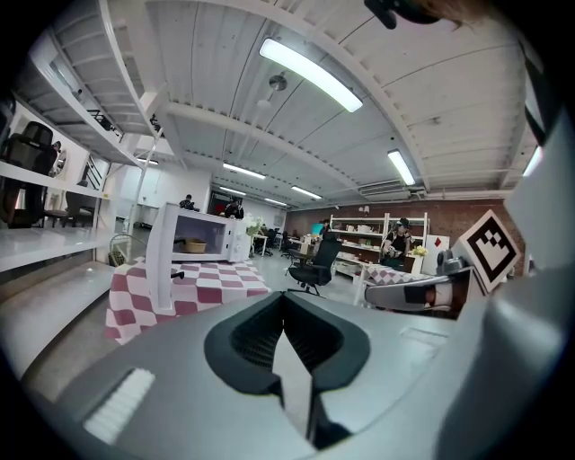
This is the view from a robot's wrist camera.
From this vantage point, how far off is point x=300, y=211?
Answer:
5.68 meters
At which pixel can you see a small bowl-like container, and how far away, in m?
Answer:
x=195, y=247, 0.60 meters
